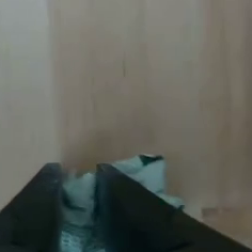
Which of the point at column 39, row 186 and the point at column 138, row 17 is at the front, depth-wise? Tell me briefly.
The point at column 39, row 186, I think.

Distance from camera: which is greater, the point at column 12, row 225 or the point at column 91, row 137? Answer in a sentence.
My answer is the point at column 91, row 137.

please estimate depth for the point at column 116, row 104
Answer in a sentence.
That's 10.9 cm.

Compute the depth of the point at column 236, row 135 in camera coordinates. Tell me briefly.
Depth: 11.6 cm.

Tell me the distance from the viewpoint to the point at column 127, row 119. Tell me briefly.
Depth: 11.0 cm.

